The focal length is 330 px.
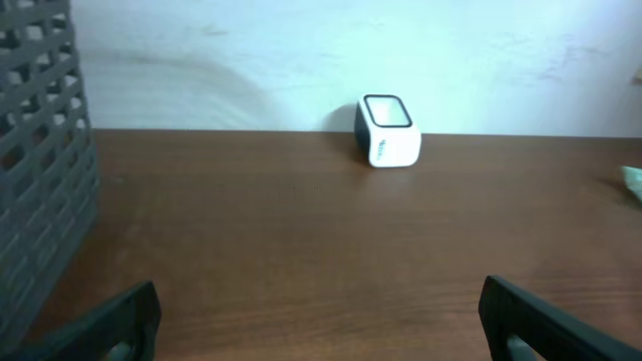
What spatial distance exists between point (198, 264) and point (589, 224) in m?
0.547

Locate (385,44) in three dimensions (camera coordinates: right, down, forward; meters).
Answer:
(0.114, -0.245, 0.579)

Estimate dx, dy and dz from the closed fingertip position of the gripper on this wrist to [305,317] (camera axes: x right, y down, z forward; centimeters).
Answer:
(-1.4, 9.3, 20.9)

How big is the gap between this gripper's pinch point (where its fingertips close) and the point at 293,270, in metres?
0.263

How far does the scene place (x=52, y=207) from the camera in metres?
0.287

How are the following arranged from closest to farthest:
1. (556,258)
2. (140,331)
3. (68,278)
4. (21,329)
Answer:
(140,331)
(21,329)
(68,278)
(556,258)

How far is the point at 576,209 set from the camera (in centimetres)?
51.1

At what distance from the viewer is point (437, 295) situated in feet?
1.119

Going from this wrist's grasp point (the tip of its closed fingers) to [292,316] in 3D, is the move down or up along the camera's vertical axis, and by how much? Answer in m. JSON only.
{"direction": "down", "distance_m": 0.092}

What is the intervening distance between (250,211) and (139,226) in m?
0.129

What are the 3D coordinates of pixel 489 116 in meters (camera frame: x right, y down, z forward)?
(0.360, -0.140, 0.698)

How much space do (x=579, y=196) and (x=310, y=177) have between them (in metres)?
0.456

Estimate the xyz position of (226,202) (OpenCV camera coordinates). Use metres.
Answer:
(-0.128, 0.027, 0.435)

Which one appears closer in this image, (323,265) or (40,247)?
(40,247)

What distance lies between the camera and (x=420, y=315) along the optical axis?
12.56 inches

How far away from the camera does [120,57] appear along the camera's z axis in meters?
0.521

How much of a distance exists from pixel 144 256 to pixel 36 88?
0.596 feet

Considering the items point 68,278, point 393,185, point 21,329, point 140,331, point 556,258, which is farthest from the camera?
point 393,185

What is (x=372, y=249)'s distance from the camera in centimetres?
38.9

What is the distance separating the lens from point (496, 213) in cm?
47.7

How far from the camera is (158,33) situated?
51.1 cm

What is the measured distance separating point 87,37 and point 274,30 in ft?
0.943

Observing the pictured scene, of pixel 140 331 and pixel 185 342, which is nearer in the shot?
pixel 140 331

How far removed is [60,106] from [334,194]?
326 millimetres

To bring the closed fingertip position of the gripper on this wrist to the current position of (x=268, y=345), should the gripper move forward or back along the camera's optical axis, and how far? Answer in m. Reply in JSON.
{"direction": "forward", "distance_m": 0.183}

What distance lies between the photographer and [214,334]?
281mm

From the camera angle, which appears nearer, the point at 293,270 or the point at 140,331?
the point at 140,331
